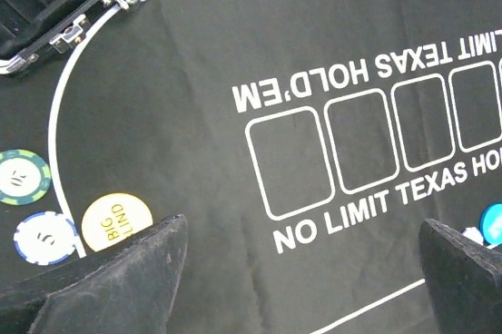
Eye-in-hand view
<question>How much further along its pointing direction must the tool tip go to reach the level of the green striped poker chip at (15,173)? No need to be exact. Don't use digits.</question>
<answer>ninety-eight millimetres</answer>
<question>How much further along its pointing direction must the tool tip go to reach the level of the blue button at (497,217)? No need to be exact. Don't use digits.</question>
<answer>one hundred eighty-three millimetres</answer>
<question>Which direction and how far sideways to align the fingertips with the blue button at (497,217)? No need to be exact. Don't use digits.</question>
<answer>two hundred thirty-one millimetres to the right</answer>
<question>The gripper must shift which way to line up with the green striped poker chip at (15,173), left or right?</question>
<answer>left</answer>
